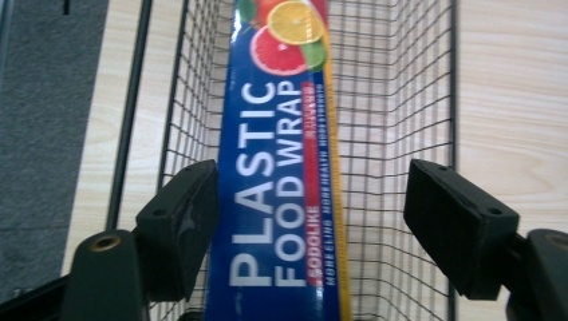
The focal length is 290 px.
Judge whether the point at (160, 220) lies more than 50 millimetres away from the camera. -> yes
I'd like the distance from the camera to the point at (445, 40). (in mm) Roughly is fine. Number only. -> 247
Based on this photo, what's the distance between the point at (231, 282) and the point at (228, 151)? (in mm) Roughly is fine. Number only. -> 49
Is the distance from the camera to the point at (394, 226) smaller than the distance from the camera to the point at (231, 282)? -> no
